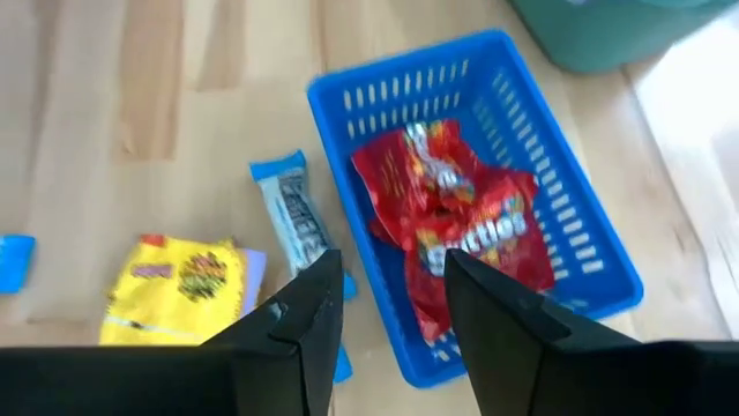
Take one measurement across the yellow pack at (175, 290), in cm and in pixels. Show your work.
Physical size ~ 7.0 cm
Edge pixels: (113, 290), (243, 290)
Size in pixels = 243 - 113 = 130 px
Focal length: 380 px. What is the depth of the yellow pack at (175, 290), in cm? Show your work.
Distance from the camera = focal length * physical size / size in pixels = 380 * 7.0 / 130 = 20.5 cm
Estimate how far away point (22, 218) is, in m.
0.223
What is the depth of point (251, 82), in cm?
25.4
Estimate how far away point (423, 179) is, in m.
0.201
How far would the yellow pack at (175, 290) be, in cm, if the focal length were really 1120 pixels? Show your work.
Distance from the camera = focal length * physical size / size in pixels = 1120 * 7.0 / 130 = 60.3 cm
